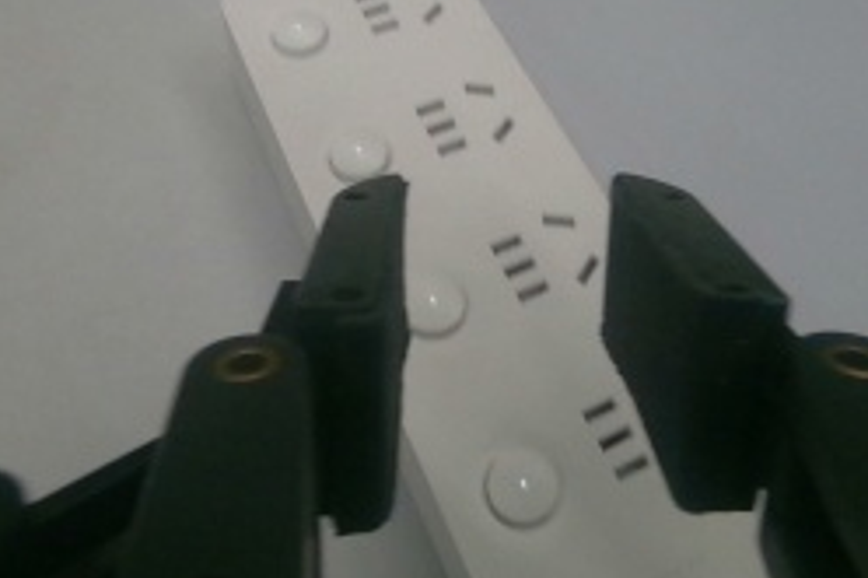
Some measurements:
Shove the button near (523, 478) away from the white power strip: does it go left or right in this picture?
Answer: right
Which of the two gets the larger horizontal pixel coordinate, the white power strip or the button near (523, 478)?
Answer: the button
